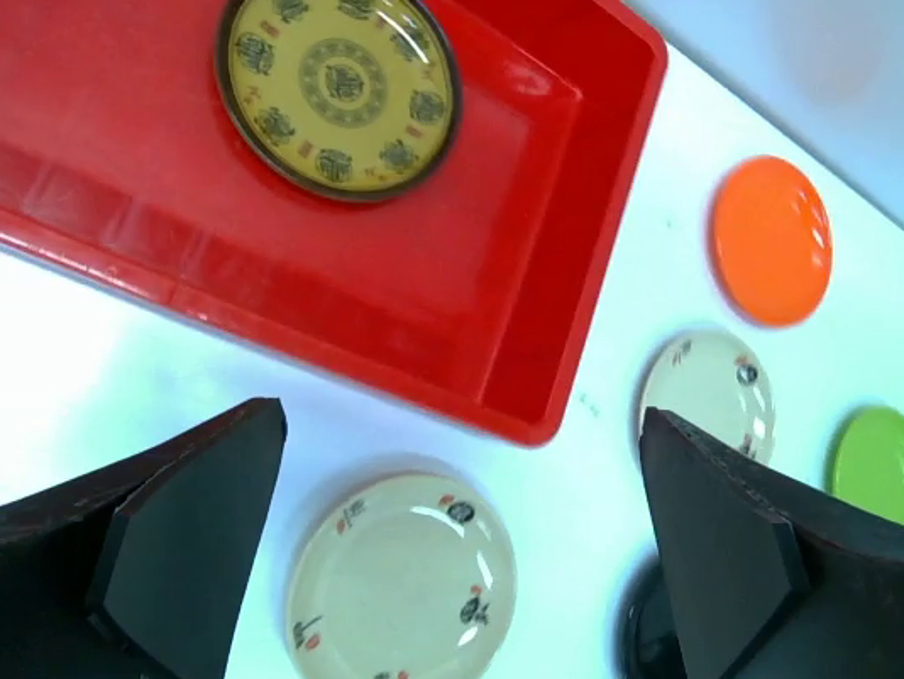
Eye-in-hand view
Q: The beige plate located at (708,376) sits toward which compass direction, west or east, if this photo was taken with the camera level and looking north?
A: East
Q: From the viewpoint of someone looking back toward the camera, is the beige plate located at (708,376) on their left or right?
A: Left
